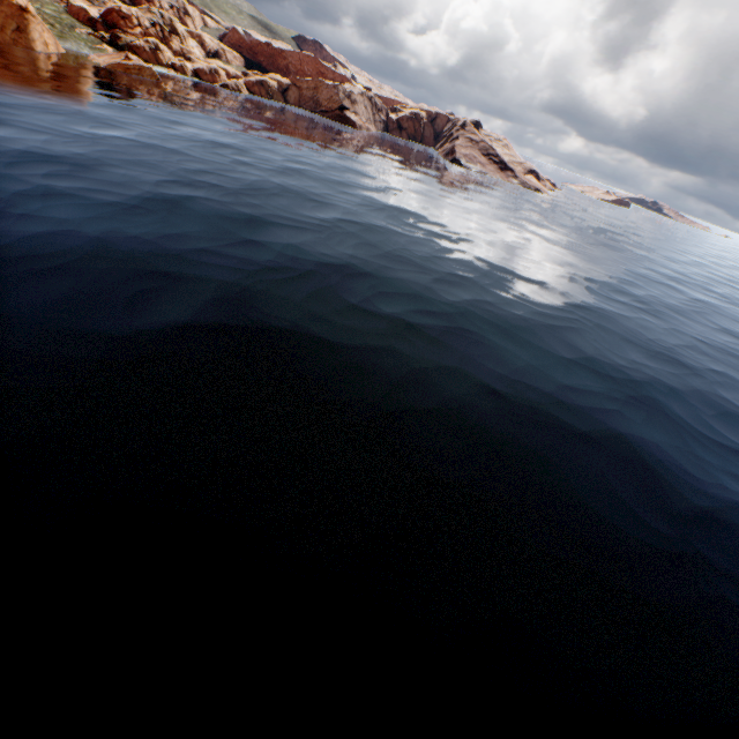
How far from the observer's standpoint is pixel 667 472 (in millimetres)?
15438

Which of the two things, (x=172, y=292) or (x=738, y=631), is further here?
(x=172, y=292)

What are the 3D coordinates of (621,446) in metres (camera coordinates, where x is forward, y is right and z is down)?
(16.06, 10.97, 3.34)

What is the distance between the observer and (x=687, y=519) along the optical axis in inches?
533

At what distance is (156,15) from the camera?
77062 millimetres

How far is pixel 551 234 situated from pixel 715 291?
2607 centimetres

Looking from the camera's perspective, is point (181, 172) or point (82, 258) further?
point (181, 172)

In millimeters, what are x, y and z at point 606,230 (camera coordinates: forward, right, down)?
(76312, 49007, -28736)

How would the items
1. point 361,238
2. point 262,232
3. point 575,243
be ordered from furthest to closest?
point 575,243
point 361,238
point 262,232

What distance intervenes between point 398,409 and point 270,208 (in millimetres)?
21229

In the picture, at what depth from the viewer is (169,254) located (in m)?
18.0

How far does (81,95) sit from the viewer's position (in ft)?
129

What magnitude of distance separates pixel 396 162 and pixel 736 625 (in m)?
73.1

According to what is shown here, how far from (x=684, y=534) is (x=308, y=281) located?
19123 millimetres

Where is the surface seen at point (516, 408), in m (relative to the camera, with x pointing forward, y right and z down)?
(16.09, 6.41, 1.68)

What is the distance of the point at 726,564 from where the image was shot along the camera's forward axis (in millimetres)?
12336

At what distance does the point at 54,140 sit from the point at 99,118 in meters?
10.8

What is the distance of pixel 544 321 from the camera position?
25.3m

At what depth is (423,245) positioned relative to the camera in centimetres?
3125

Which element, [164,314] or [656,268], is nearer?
[164,314]

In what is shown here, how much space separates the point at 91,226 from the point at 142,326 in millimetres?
8846

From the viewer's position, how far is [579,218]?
7875 centimetres

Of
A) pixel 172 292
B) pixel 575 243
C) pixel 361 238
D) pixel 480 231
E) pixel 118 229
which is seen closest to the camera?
pixel 172 292
